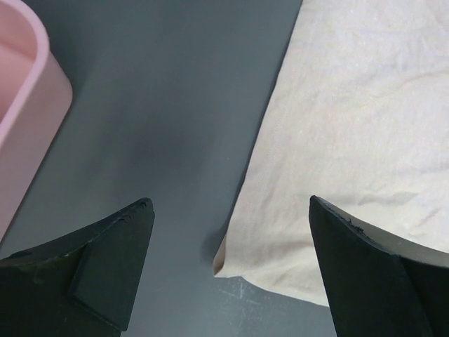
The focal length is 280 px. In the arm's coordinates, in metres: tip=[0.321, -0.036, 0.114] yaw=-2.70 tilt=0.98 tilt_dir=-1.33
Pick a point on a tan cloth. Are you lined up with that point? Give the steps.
Tan cloth: at (354, 133)
Going straight down, the gripper lands at: (201, 199)
Offset right in the picture ~ 0.155 m
Offset up in the picture ~ 0.065 m
Picture right, in the arm's axes = (cos(yaw), sin(yaw)) = (cos(-2.70), sin(-2.70)) = (-0.904, -0.427)
Picture up, in the arm's axes = (-sin(yaw), cos(yaw)) = (0.427, -0.904)
Move = offset right * picture right + offset up * picture up = 0.155 * (-0.904, -0.427) + 0.065 * (0.427, -0.904) = (-0.112, -0.125) m
Goal = tip + move = (0.321, -0.036) + (-0.112, -0.125) = (0.209, -0.161) m
Length of the move = sqrt((-0.112)**2 + (-0.125)**2) = 0.168 m
Lined up (within 0.02 m)? 0.168 >= 0.02, so no
